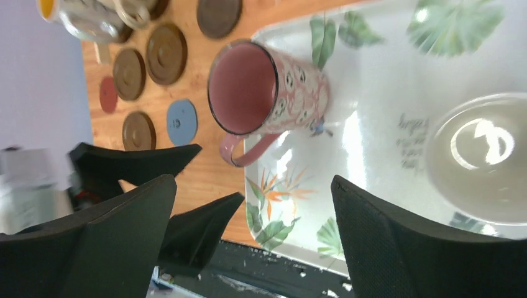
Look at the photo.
[request] Going 11 inches along the direction the fingers point: short of the leaf-patterned tray located at (412, 56) still?
[reply] No
[request] The gripper must shift which way to line up with the grey-blue coaster located at (181, 118), left or right? Reply in plain English.
[reply] From what I can see, left.
[request] Relative to my fingertips, how far to the side is the leaf-patterned tray located at (412, 56)? Give it in inches. Reply in plain English.
[reply] Something like 6 inches to the right.
[request] how far do I still have to push forward to be even with the grey-blue coaster located at (181, 118)
Give it in inches. Reply in plain English.
[reply] About 11 inches, forward only.
